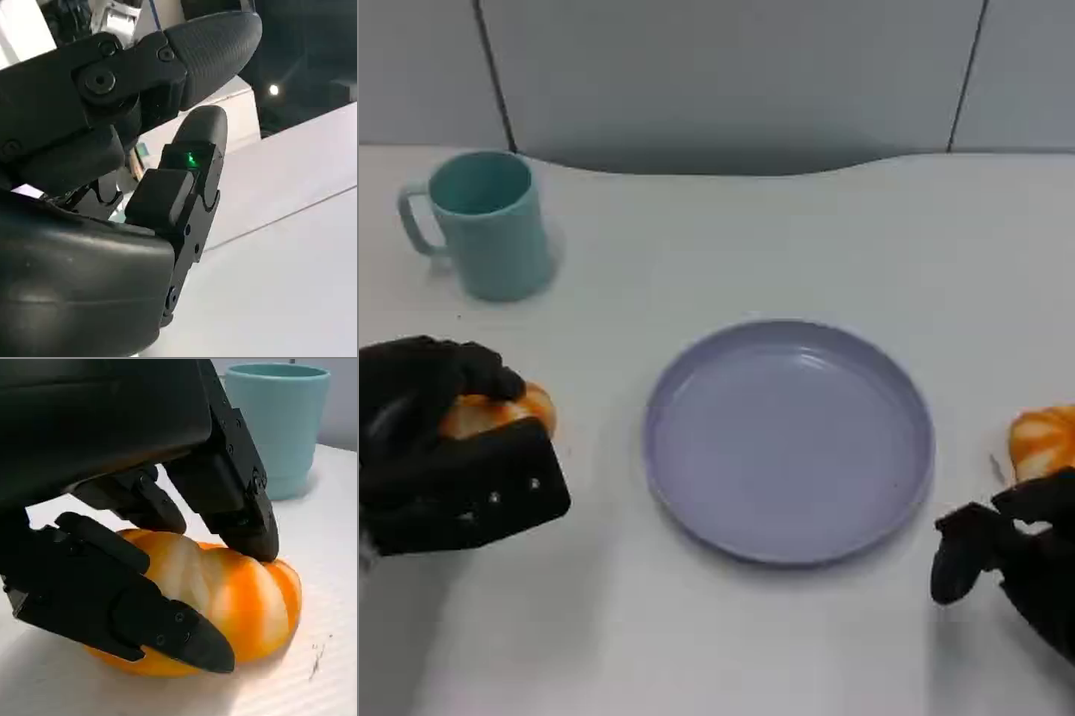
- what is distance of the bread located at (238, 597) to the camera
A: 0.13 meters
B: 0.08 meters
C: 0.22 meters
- A
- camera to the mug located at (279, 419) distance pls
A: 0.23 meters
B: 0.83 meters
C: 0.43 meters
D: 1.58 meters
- A
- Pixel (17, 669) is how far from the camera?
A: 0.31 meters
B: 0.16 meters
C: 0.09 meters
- B
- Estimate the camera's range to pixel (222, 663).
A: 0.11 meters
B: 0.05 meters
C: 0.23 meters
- A
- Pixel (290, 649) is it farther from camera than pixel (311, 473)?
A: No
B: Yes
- A
